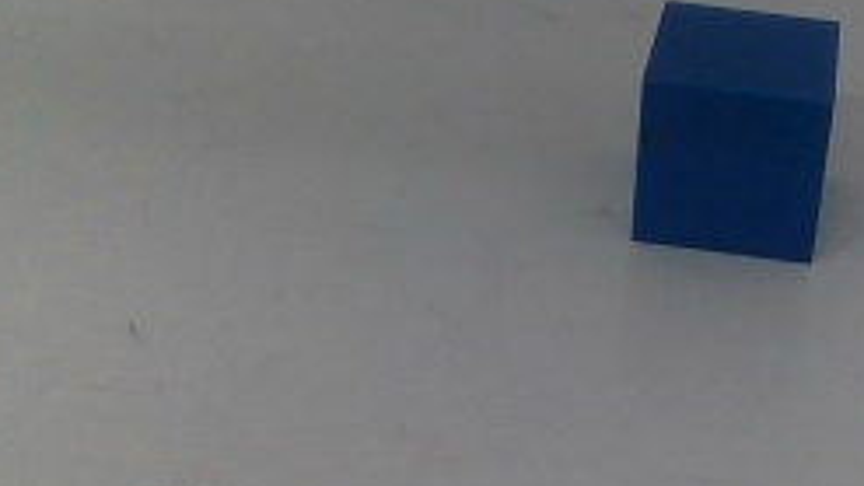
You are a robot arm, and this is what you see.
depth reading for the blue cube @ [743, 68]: 16.9 in
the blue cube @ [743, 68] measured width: 1.9 in
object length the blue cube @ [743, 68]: 2.8 in
